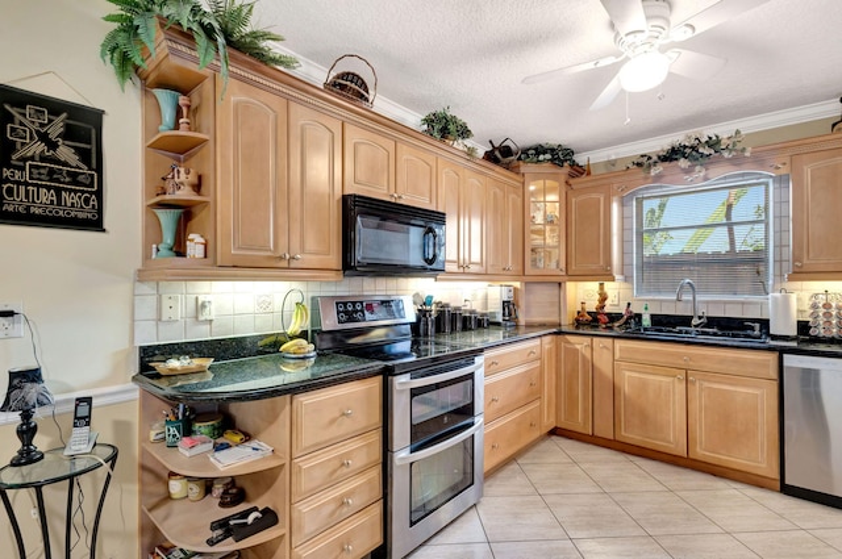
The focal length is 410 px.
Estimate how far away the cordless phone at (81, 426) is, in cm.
147.5
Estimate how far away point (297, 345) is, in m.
2.078
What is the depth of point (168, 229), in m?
1.811
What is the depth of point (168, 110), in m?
1.768
